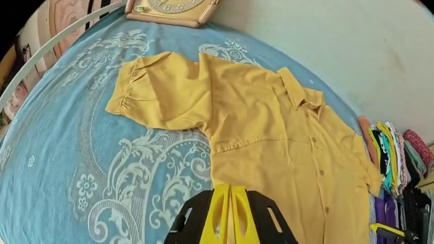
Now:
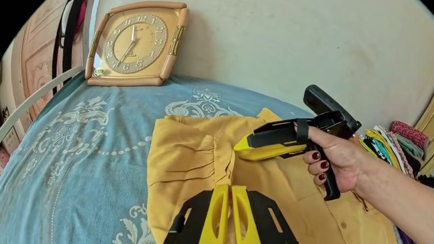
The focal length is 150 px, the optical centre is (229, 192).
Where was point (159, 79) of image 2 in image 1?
[196, 23]
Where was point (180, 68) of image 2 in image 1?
[218, 17]
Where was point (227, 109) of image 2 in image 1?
[252, 60]
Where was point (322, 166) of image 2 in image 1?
moved
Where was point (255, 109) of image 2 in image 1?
[277, 66]
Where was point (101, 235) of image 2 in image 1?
[137, 122]
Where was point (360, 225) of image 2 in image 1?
[338, 184]
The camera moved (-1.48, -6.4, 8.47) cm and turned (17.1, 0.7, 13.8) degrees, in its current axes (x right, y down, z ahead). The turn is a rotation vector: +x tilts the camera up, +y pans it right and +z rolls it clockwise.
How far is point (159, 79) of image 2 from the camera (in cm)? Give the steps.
Same point in image 1: (196, 23)
Lens distortion: too large to triangulate
Estimated depth ≈ 36.5 cm
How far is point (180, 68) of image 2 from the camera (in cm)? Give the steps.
Same point in image 1: (218, 17)
Lens distortion: too large to triangulate
Estimated depth ≈ 45.7 cm
